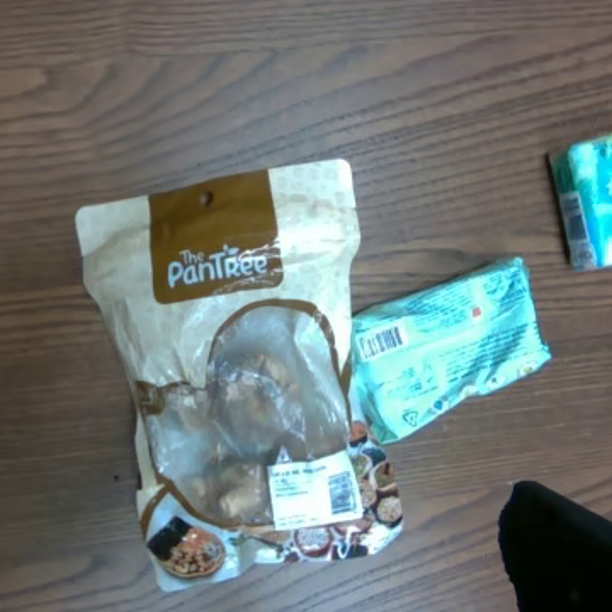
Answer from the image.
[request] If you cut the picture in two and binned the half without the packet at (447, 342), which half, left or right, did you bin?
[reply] left
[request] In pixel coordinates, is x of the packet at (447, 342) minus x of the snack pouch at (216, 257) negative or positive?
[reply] positive
